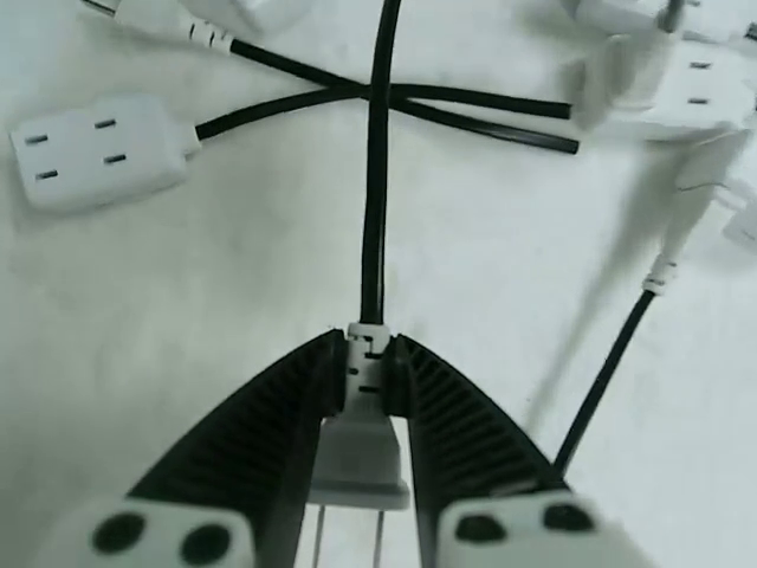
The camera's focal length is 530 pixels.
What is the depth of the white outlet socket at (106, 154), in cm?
17.8
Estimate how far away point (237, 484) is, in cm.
8.4
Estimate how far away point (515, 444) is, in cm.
9.4
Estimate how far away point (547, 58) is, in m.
0.199
